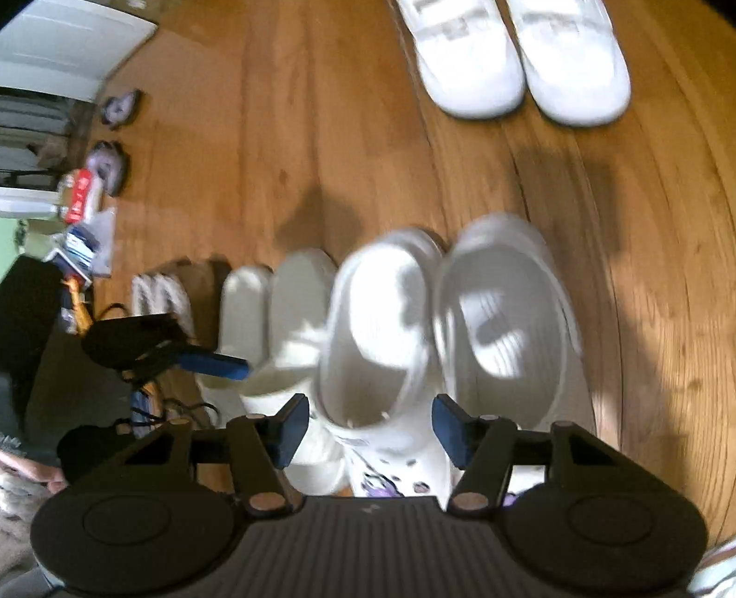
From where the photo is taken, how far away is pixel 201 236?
51.8cm

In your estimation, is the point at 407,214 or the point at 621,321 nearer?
the point at 621,321

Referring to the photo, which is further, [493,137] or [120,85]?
[120,85]

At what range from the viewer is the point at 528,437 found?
7.7 centimetres

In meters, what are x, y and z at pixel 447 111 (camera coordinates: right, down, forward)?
(0.074, -0.178, 0.287)

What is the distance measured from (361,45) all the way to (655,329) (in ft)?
1.532

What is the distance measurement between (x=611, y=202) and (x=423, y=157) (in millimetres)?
189

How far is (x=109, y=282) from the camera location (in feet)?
2.489

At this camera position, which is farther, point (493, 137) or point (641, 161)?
point (493, 137)

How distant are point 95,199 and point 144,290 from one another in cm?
72.4

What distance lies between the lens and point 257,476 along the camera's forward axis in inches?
2.40

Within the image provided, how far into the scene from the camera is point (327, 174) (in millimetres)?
391

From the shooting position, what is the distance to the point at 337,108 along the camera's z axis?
0.387 m

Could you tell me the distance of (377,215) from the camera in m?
0.357

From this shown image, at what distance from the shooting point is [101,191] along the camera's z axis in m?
0.820

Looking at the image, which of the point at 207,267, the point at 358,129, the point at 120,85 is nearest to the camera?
the point at 358,129

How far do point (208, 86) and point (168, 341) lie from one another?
593 mm

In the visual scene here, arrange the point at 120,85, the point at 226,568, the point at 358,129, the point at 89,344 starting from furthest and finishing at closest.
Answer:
the point at 120,85 → the point at 358,129 → the point at 89,344 → the point at 226,568

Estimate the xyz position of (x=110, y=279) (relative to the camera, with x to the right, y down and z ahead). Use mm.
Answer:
(-705, -63, 758)

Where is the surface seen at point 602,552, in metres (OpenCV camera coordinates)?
(0.037, 0.039, 0.033)

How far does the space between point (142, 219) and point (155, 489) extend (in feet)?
2.589

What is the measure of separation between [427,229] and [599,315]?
0.178 m

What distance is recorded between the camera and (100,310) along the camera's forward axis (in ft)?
2.655
